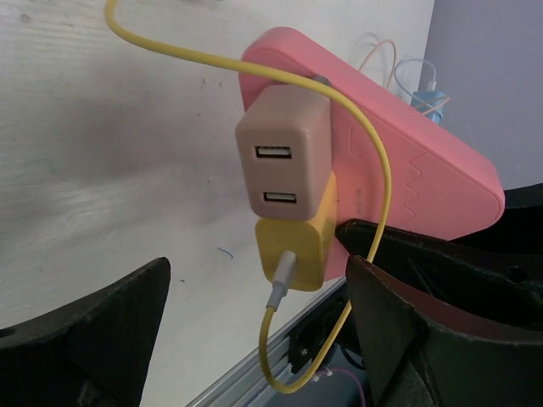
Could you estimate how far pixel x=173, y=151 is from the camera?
Maybe 212 millimetres.
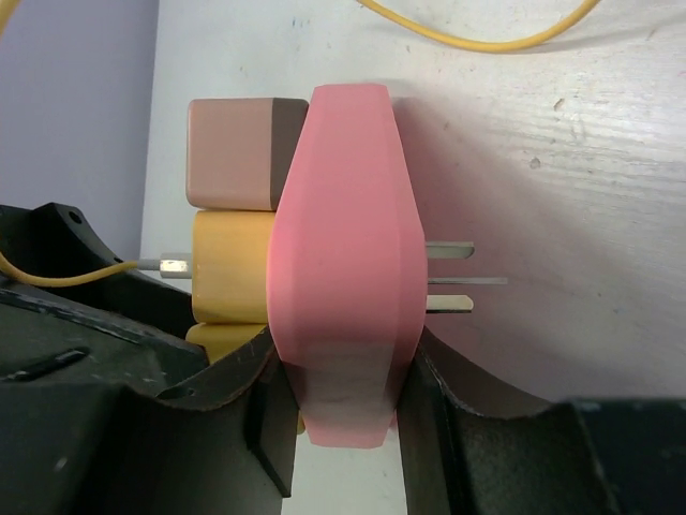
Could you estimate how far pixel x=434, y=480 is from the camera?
Maybe 71 millimetres.
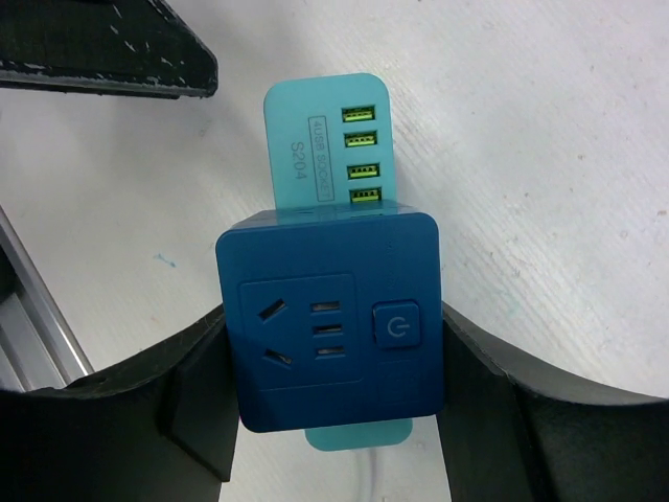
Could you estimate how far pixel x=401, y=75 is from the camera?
Maybe 220 millimetres.
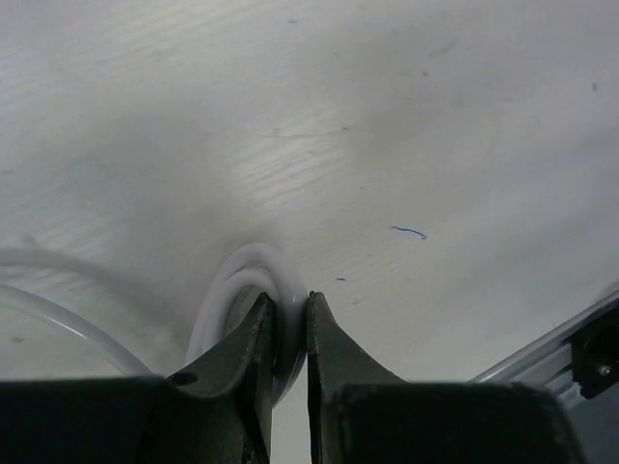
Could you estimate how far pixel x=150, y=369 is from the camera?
Maybe 181 millimetres.
